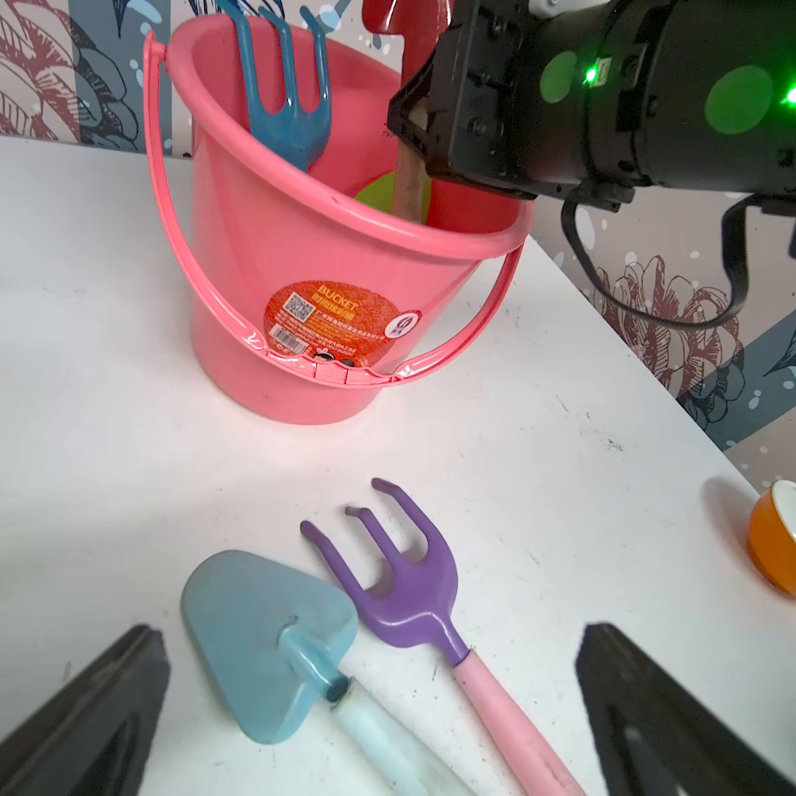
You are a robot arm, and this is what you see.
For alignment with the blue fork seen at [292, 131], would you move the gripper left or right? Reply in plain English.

To grasp the blue fork seen at [292, 131], the jaws have to slide left.

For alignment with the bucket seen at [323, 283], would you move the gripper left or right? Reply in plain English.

To grasp the bucket, the jaws have to slide left.

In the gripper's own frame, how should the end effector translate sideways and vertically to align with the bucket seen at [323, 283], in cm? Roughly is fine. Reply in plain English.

The sideways and vertical offset from the gripper's axis to the bucket seen at [323, 283] is 2 cm left and 3 cm up.

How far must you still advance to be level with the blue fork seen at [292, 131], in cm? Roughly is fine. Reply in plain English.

The blue fork seen at [292, 131] lies ahead of the gripper tips, along the gripper axis, by 27 cm.

